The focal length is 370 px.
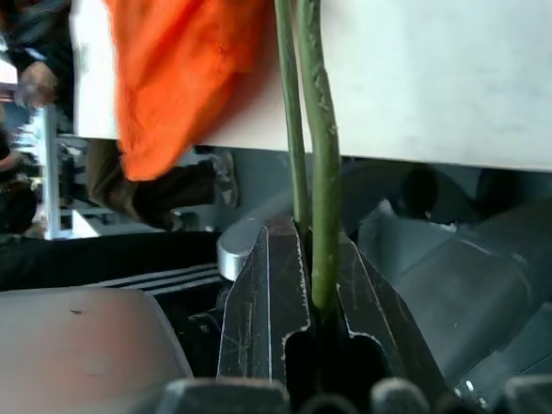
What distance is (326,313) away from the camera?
0.207 ft

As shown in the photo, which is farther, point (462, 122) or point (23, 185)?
point (23, 185)

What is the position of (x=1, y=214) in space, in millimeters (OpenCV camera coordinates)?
(-307, 9, 412)

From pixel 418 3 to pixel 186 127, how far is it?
169 millimetres

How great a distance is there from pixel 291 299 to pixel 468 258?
30.3cm

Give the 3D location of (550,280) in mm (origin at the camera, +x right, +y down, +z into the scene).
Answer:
(243, 65, 327)

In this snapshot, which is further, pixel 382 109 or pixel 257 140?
pixel 257 140

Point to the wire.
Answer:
(322, 151)

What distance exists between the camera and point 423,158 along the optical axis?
144 millimetres

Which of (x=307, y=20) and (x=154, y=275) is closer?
(x=307, y=20)

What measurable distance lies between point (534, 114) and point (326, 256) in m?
0.095

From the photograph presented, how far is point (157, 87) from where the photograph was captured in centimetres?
32.1

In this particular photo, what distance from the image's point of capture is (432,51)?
138mm

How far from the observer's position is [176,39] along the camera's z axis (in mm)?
272

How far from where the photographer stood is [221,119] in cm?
25.7

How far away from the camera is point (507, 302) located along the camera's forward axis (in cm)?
29.9

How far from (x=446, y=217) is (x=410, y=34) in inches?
26.04

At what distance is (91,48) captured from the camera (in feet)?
2.028
